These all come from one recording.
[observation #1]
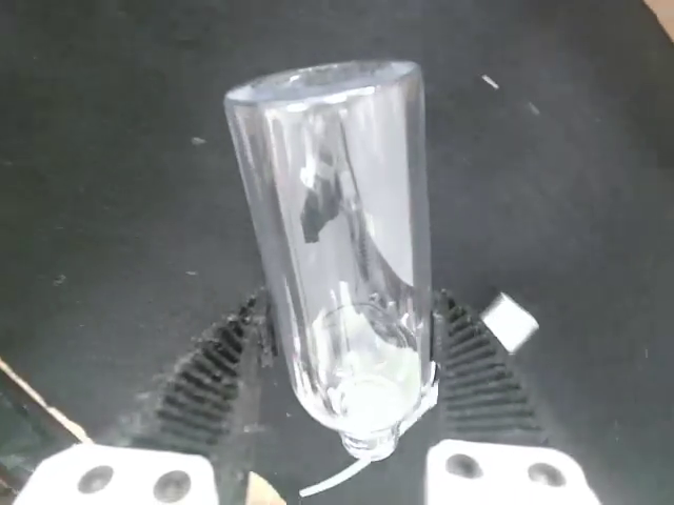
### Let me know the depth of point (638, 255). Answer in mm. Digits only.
196

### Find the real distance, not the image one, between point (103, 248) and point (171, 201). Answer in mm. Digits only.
36

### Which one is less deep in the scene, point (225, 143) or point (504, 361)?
point (504, 361)

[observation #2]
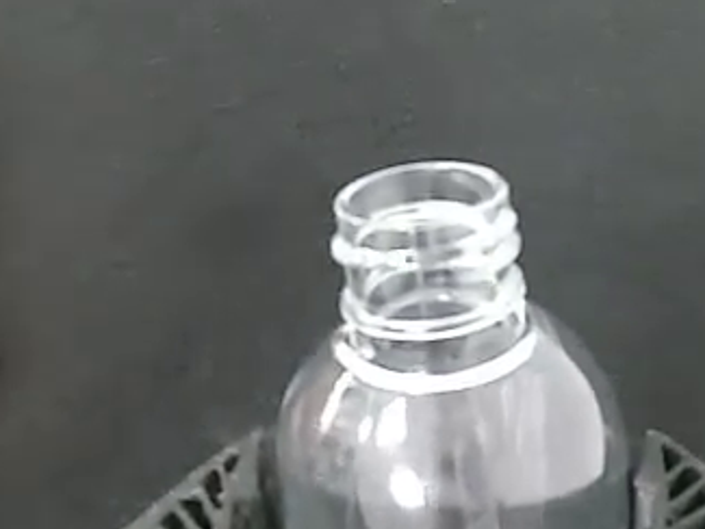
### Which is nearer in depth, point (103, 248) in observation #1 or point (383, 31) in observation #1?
point (383, 31) in observation #1

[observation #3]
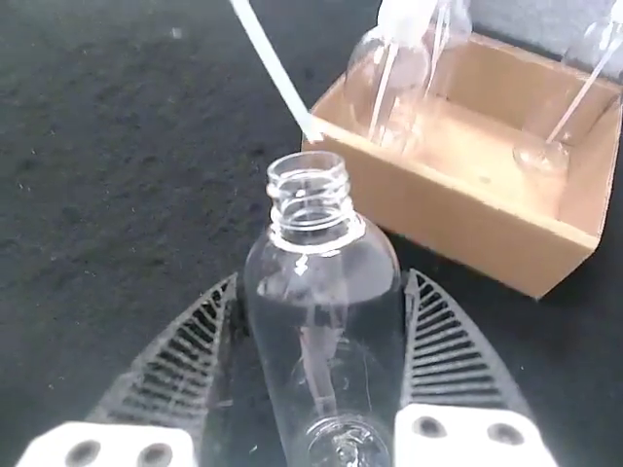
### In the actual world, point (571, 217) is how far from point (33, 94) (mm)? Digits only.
356

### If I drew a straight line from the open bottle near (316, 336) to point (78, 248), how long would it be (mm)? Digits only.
179

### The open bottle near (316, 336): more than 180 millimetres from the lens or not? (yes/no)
no

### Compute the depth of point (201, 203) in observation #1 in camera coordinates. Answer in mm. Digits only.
187

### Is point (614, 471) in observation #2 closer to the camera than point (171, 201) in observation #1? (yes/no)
yes

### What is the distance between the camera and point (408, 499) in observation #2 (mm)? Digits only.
109

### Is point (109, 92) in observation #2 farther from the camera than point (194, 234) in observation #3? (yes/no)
yes

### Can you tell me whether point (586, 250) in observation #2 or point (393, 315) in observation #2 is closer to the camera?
point (393, 315) in observation #2

